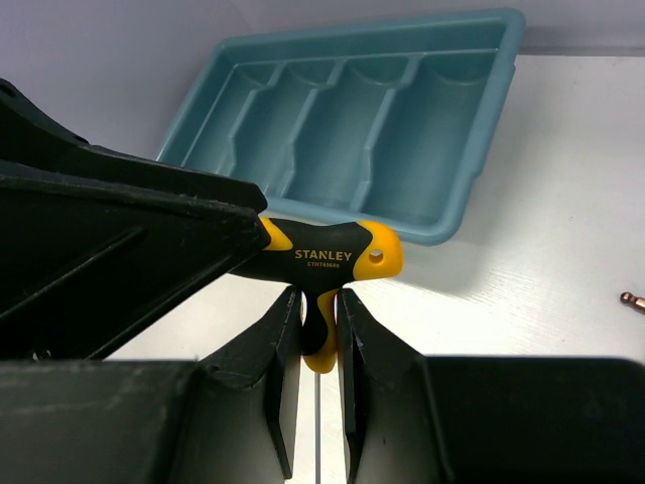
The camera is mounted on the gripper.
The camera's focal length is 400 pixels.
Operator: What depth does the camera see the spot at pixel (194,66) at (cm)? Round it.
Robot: About 73 cm
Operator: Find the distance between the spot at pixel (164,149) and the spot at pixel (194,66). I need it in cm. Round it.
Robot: About 19 cm
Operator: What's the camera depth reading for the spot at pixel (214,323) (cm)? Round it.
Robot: About 58 cm
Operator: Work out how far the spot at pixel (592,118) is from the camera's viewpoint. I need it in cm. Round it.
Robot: About 45 cm
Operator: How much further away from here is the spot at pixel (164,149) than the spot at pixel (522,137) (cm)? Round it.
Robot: About 18 cm
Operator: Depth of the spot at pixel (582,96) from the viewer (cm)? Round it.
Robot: About 46 cm
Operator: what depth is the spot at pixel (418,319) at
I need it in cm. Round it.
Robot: About 45 cm
